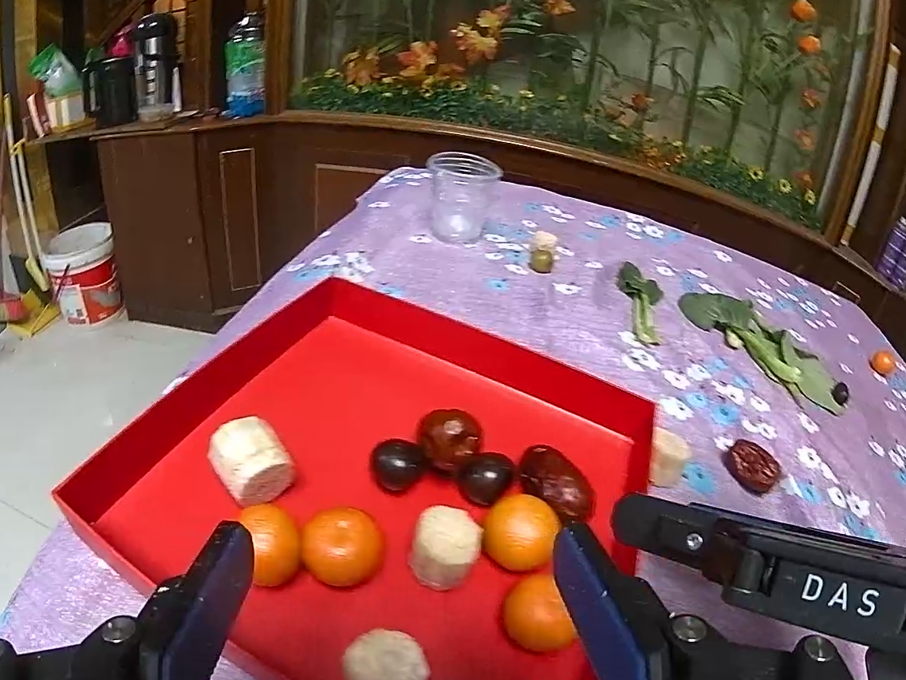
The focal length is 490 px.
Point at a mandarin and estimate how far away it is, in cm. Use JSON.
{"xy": [341, 544], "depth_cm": 18.7}
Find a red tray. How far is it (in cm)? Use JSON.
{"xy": [350, 365], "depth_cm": 31.2}
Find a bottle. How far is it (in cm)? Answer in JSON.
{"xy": [244, 51], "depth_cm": 109.5}
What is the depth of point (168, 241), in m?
1.405
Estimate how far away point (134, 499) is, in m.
0.211
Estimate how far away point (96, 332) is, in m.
1.581
